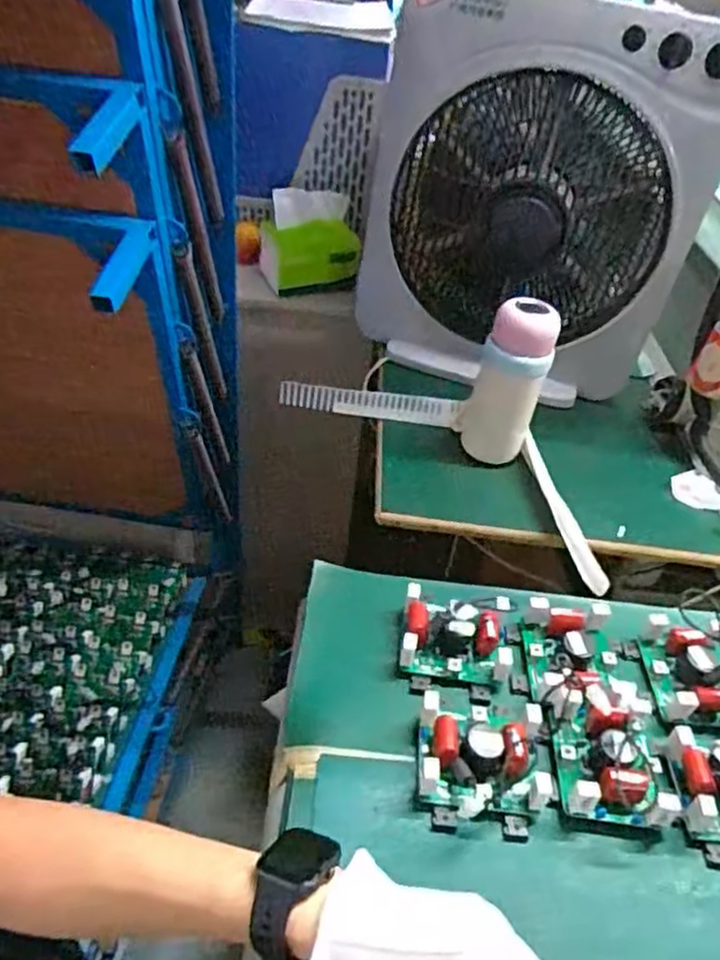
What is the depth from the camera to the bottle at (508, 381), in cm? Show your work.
Edges: (537, 299), (480, 463)
Real size parallel to the image plane ≈ 18.9 cm
Apparent size = √((537 − 480)² + (463 − 299)²) = 174 px
Focal length ≈ 690 px
Depth = focal length × real size ÷ apparent size = 690 × 18.9 ÷ 174 = 74.9 cm
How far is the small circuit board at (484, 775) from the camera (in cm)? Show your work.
Edges: (434, 690), (434, 830)
Real size parallel to the image plane ≈ 9.9 cm
Apparent size = 830 − 690 = 140 px
Depth = focal length × real size ÷ apparent size = 690 × 9.9 ÷ 140 = 48.8 cm
